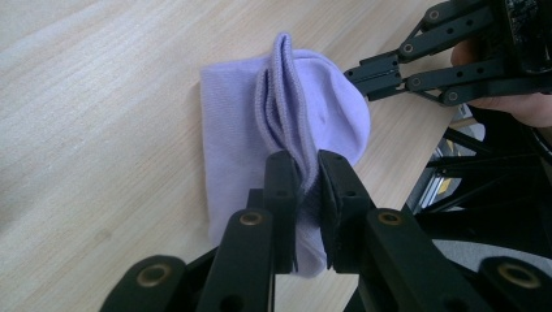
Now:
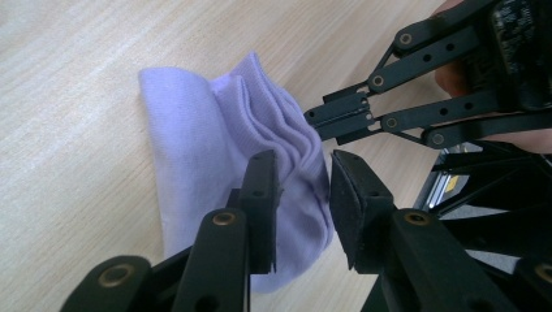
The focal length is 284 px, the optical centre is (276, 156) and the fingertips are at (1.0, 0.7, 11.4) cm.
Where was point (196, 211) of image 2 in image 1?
[258, 154]
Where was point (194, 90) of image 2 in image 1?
[258, 65]
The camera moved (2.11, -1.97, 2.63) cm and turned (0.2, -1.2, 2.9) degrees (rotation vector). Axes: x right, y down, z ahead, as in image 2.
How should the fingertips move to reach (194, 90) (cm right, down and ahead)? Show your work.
Match in image 1: (258, 65)
Lens distortion: small
Without the rotation = (258, 65) rotated by (-0.2, 1.2, -2.9) degrees = (259, 67)
Shift in x = 259 - 194 = 65 px
Pixels from centre = 259 - 276 = -17 px
Depth = (focal length * move right - pixels from centre * move ahead) / shift = (284 * 2.11 - (-17) * 2.63) / 65 = (599.24 - (-44.71)) / 65 = 643.95 / 65 = 9.9 cm
Right of the camera = (x - centre x) * depth / focal length = (194 - 276) * 9.9 / 284 = -2.9 cm
Down from the camera = (y - centre y) * depth / focal length = (90 - 156) * 9.9 / 284 = -2.3 cm
From the fingertips = (right, down, depth) - fingertips = (-2.9, -2.3, 9.9) - (1.0, 0.7, 11.4) = (-3.9, -3.0, -1.5) cm
Is that point where the fingertips would close? no
